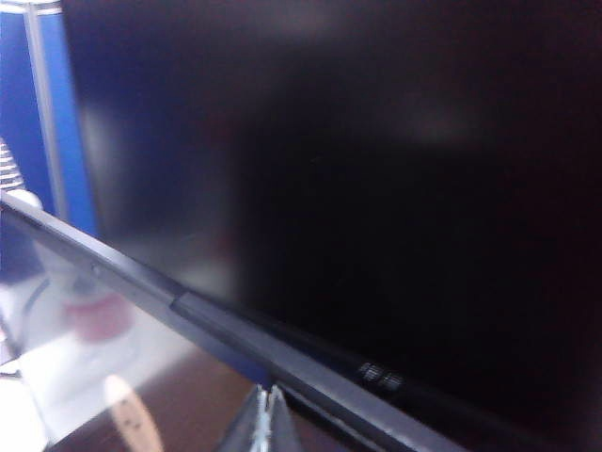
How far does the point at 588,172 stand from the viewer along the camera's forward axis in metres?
0.17

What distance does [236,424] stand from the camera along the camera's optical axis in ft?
0.27

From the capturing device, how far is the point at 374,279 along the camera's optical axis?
0.25 meters

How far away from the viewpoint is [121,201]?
1.279 ft

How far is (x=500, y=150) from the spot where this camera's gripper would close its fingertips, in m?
0.15

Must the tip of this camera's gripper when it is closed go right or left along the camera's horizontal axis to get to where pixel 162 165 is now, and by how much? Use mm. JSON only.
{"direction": "left", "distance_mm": 105}

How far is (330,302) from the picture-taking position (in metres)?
0.28

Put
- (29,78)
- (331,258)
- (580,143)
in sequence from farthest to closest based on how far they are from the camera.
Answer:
(29,78), (331,258), (580,143)

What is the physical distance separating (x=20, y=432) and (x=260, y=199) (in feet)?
1.04

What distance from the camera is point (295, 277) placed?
0.29m

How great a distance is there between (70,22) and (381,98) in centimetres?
29.5

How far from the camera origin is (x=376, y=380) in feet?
0.88

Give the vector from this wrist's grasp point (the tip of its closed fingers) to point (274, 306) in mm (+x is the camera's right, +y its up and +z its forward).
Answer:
(-15, -22, 215)

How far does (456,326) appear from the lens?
229 mm

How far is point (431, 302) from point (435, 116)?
0.10m

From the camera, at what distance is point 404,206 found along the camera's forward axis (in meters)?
0.23

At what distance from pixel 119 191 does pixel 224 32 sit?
191 millimetres

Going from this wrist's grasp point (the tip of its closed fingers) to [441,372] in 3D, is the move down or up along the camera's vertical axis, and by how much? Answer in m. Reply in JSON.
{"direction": "down", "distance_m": 0.047}

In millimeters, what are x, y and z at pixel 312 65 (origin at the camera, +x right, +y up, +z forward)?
(3, 87, 235)

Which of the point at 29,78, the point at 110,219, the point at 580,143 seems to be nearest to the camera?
the point at 580,143

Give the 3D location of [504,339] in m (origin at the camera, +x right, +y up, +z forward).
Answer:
(0.100, -0.058, 0.216)

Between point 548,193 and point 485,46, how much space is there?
6.8 centimetres

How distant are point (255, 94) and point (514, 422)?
235 millimetres

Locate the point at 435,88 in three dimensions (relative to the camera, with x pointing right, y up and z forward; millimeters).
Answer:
(60, 63, 201)

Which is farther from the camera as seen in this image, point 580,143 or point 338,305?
point 338,305

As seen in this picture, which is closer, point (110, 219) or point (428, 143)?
point (428, 143)

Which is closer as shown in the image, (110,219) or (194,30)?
(194,30)
